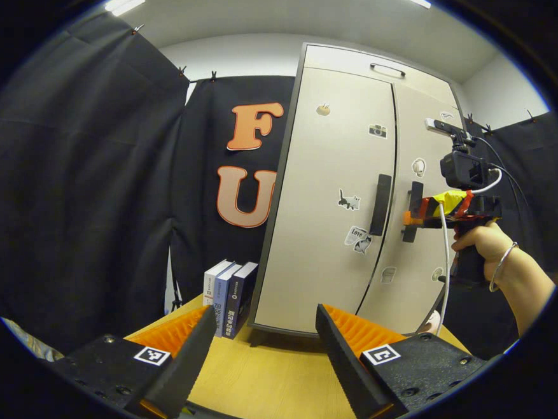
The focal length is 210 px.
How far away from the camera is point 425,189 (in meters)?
0.409

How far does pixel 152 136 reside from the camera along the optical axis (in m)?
0.745

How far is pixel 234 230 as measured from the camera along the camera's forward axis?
3.281 ft

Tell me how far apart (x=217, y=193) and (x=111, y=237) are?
1.904ft

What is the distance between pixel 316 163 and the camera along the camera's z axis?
1.470 feet

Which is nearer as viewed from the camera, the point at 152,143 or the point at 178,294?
the point at 152,143

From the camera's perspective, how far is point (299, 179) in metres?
0.454

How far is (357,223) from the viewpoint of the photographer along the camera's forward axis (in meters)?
0.441

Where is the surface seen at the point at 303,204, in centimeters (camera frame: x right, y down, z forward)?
(5.6, -1.4, 45.5)

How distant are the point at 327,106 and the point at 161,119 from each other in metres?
0.796

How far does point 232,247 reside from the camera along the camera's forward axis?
101.2 centimetres

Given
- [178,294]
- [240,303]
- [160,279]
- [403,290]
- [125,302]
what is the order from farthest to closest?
1. [178,294]
2. [160,279]
3. [125,302]
4. [240,303]
5. [403,290]

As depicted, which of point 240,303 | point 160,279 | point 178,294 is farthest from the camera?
point 178,294

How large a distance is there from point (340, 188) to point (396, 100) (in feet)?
1.108

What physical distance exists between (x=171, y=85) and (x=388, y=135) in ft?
3.437

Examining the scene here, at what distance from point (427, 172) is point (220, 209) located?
903mm

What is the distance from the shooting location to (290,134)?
45.4 centimetres

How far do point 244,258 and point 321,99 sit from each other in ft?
2.865

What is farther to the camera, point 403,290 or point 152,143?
point 152,143

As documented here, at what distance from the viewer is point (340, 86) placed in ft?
1.431

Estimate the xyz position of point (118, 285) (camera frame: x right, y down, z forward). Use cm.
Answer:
(-70.4, 38.7, 63.1)

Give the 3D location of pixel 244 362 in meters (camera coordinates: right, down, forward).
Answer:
(-0.090, 0.504, 0.425)

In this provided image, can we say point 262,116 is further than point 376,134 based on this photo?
Yes
